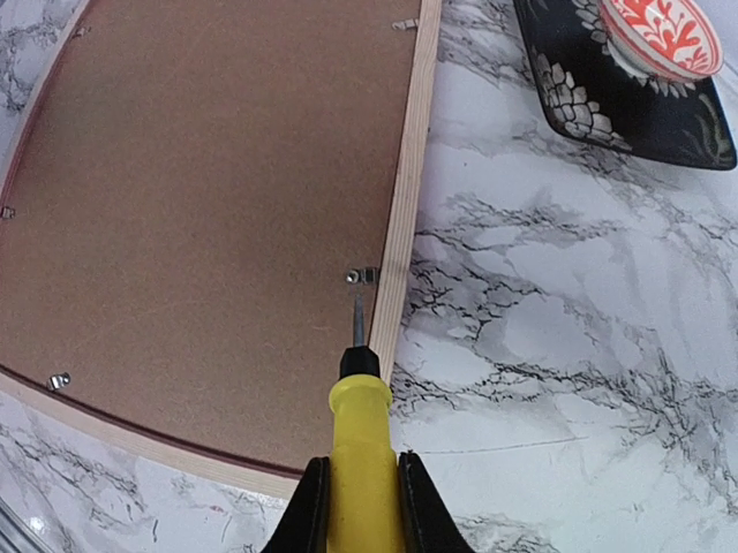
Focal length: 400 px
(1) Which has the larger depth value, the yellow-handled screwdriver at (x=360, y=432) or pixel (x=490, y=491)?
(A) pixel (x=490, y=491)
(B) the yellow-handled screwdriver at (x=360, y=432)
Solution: A
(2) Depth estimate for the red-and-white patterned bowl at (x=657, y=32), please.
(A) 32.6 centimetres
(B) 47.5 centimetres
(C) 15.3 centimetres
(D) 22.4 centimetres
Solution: D
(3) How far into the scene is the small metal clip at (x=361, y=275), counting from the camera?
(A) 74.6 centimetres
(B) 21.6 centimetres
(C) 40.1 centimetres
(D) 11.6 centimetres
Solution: B
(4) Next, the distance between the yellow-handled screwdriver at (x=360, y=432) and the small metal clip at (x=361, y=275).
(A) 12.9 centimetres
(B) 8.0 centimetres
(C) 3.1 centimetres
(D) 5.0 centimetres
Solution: A
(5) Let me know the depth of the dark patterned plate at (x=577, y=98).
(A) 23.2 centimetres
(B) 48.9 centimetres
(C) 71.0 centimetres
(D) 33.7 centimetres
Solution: A
